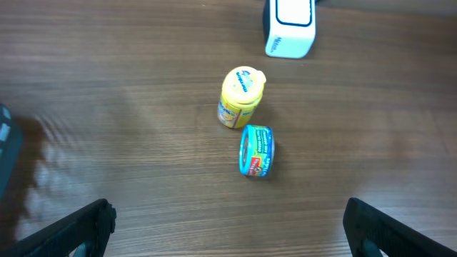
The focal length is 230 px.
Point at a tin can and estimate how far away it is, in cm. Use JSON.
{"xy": [258, 139], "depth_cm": 31.0}
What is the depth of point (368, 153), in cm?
41.2
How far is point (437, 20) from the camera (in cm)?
61.1
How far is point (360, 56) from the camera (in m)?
0.512
